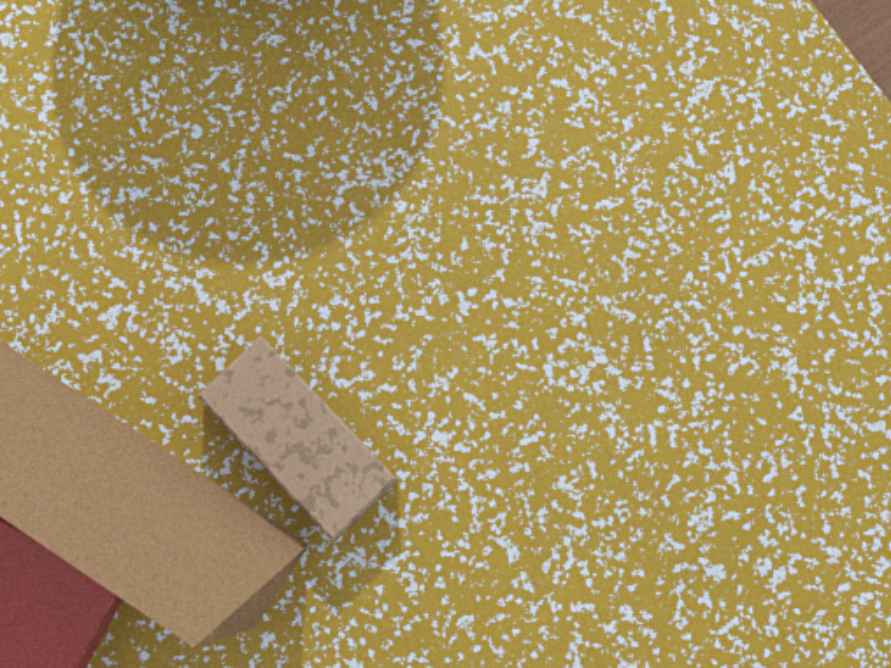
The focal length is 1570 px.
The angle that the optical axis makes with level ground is 82°.
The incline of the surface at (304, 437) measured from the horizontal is 0°.
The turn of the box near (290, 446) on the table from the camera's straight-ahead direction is 45°.
